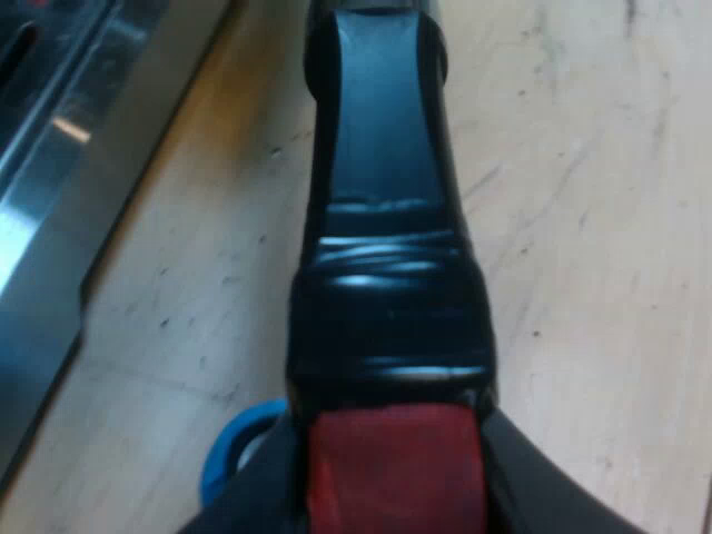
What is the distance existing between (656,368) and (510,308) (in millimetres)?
55

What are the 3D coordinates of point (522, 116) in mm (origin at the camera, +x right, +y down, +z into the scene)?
(62, -67, 269)

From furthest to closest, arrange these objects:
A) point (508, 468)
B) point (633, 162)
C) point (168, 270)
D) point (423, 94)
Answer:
point (633, 162) → point (168, 270) → point (423, 94) → point (508, 468)

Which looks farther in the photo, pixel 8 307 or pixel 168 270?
pixel 168 270

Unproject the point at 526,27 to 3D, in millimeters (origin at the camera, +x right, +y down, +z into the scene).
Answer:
(67, -107, 284)

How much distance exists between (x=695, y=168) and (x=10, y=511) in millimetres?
270

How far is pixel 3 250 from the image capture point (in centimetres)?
17.5

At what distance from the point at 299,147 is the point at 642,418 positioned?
15.6 centimetres

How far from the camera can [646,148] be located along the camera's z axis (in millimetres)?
269

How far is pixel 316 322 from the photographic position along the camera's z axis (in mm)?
90

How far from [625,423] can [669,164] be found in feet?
0.347

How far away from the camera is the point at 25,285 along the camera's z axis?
180mm

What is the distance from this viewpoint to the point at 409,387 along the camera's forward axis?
85 mm

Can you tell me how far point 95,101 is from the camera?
193 mm

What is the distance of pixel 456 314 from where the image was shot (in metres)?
0.090

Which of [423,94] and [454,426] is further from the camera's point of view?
[423,94]

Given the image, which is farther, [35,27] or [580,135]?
[580,135]

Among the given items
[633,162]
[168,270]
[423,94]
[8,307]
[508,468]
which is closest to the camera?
[508,468]

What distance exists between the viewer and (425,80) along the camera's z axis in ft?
0.355

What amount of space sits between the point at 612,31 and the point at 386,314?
248 mm

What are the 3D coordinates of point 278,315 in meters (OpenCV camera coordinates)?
(-0.030, 0.011, 0.233)

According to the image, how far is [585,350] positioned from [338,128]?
0.164 metres

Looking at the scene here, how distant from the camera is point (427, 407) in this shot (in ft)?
0.282
